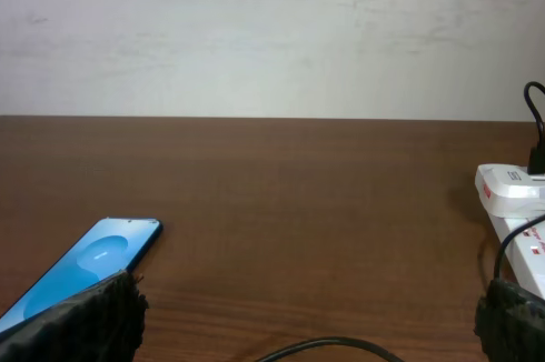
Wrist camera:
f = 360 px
lateral correction for the phone: 0.199 m left
axial distance tip to the phone: 0.208 m
